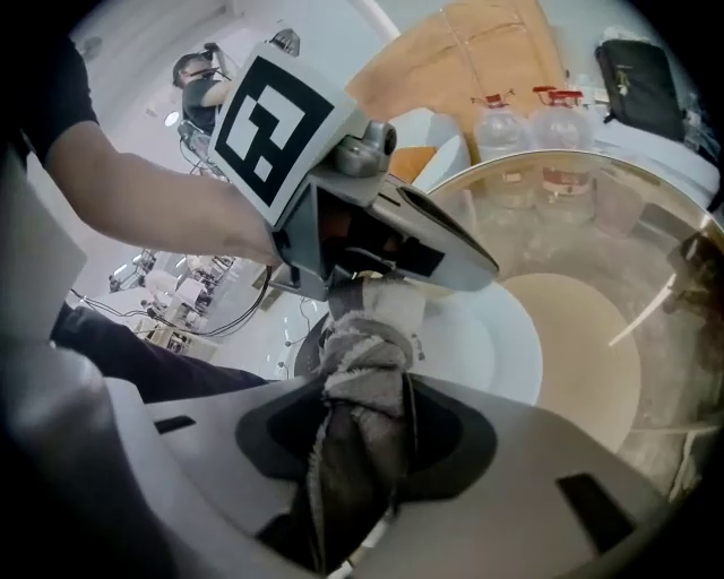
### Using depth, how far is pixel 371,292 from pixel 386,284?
1.2 cm

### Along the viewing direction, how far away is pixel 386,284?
11.6 cm

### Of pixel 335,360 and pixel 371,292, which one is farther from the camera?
Pixel 371,292

